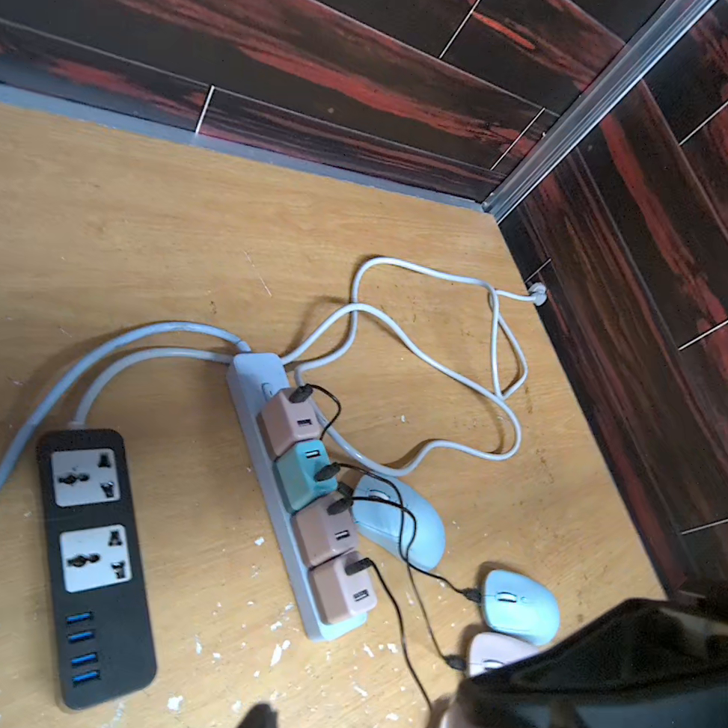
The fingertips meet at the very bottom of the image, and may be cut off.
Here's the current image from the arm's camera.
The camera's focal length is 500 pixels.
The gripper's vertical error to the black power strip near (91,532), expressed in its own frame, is 10.0 centimetres down.
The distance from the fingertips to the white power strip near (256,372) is 36.9 centimetres.
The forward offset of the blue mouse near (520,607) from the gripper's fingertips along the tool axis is 31.4 centimetres.
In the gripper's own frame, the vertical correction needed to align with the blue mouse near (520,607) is 27.7 centimetres down.
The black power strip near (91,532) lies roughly 28.8 centimetres from the fingertips.
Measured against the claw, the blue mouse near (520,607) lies right.
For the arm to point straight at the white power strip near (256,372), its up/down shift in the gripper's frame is 5.8 centimetres down.
